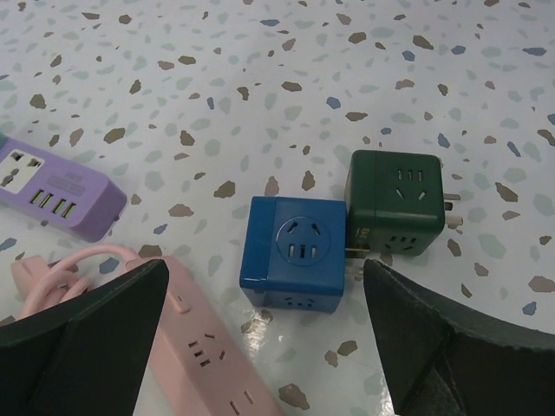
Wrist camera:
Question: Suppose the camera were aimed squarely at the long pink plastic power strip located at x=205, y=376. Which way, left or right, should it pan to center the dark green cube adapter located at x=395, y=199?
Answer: right

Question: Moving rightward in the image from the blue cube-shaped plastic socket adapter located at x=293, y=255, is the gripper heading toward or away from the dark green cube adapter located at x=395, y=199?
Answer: toward

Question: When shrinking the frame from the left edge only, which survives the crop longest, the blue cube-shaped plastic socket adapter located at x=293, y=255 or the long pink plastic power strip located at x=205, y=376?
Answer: the blue cube-shaped plastic socket adapter

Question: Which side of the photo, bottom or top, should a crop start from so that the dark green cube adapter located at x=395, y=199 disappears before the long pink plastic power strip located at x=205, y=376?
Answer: top

